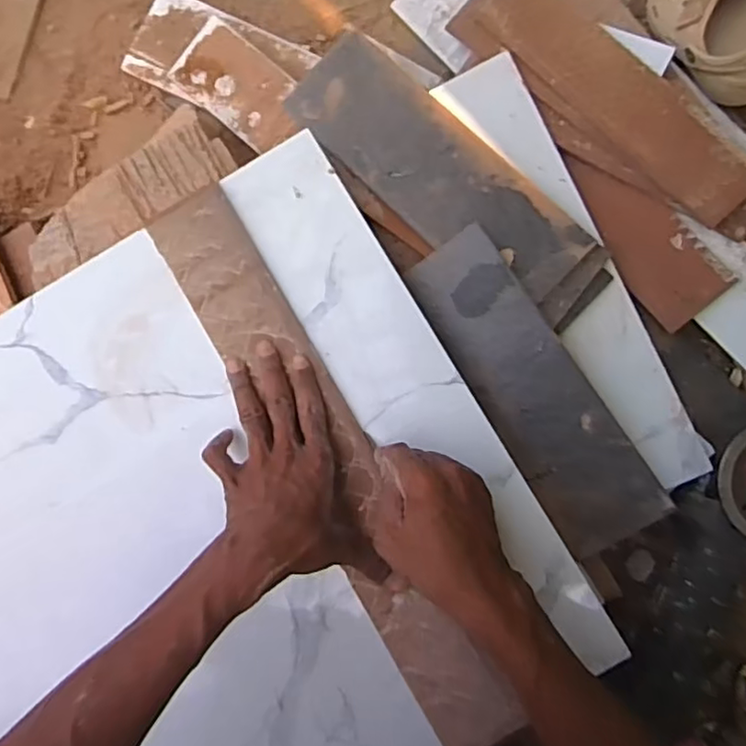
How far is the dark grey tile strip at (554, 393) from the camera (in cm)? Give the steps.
Edge pixels: (437, 249), (627, 536)
Actual size ≈ 30.1 cm
Size in pixels = sqrt((627 - 437)^2 + (536 - 249)^2) = 344 px
Focal length ≈ 620 px
Distance = focal length * actual size / size in pixels = 620 * 30.1 / 344 = 54.2 cm
